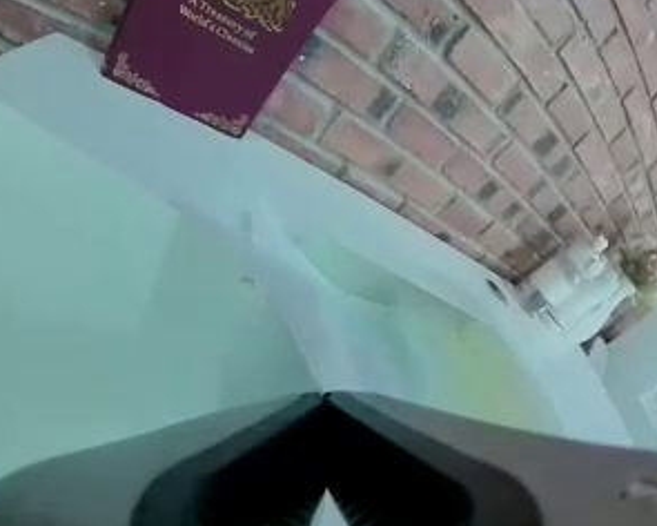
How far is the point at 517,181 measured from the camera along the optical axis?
496mm

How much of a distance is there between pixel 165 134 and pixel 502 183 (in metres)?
0.481

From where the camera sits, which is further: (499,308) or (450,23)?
(499,308)

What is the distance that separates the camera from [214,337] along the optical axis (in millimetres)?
176

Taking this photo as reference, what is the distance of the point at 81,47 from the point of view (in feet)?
0.798

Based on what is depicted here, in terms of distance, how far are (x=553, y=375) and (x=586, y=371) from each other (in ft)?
0.933

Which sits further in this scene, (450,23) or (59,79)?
(450,23)

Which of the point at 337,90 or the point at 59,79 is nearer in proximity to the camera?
the point at 59,79

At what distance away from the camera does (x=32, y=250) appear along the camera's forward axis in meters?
0.124

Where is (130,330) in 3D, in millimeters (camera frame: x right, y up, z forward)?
(-93, -34, 145)

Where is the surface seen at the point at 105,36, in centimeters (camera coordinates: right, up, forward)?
(-22.5, 22.3, 25.2)

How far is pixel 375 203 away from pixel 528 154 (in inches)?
10.08

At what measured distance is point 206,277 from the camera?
19.4cm

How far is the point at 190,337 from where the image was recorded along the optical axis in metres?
0.166

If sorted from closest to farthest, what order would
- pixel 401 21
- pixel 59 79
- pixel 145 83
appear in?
pixel 59 79 → pixel 145 83 → pixel 401 21

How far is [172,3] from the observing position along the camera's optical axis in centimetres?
21.3

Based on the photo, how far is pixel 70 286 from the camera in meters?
0.133

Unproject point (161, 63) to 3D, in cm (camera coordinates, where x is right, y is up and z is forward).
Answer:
(-15.0, 17.6, 24.8)

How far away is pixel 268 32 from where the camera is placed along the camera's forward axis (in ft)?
0.820

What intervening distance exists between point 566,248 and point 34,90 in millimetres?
786

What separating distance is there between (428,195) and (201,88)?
35.0 centimetres

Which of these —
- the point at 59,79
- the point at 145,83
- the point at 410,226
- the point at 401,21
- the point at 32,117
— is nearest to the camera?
the point at 32,117

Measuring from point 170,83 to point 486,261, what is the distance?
617 millimetres
